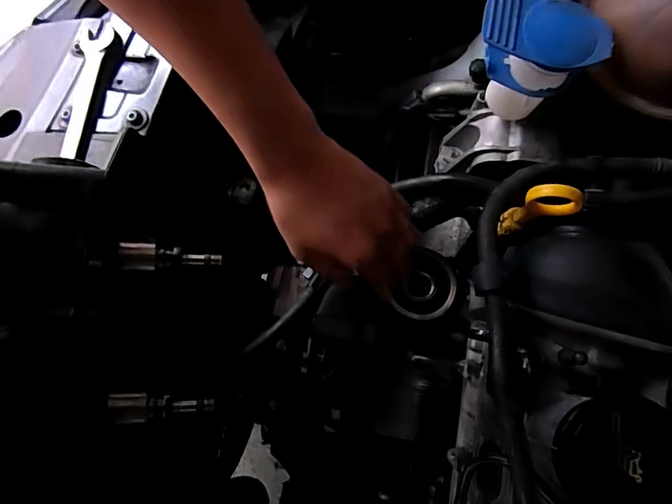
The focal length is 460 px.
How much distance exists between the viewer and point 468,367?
472 millimetres

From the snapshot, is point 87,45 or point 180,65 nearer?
point 180,65

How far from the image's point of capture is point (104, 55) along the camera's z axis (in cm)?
41.3

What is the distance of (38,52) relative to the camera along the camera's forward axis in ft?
1.522

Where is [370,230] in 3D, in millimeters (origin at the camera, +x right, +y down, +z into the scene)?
(24, -15, 315)

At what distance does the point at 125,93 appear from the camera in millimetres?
410

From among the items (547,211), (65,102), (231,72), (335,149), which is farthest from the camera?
(65,102)

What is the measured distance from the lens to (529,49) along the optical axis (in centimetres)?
32.8

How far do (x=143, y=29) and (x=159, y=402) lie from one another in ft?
0.715

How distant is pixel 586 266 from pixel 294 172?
8.66 inches

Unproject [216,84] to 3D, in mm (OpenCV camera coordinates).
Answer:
(-70, -99, 276)

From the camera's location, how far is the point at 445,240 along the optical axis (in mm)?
529

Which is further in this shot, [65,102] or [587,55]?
[65,102]

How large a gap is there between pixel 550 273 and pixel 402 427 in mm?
222

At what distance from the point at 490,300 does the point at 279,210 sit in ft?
0.513

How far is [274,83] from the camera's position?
0.910 feet

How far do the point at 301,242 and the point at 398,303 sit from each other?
18.6 cm

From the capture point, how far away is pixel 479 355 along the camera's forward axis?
48.1 centimetres

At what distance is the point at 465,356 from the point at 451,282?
0.081 metres

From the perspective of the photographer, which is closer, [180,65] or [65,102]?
[180,65]

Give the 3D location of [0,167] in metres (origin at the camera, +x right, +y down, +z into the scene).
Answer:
(-0.160, -0.041, 0.227)

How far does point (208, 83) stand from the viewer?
27.7cm

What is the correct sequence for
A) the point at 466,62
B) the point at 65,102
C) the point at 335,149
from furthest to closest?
the point at 466,62 → the point at 65,102 → the point at 335,149
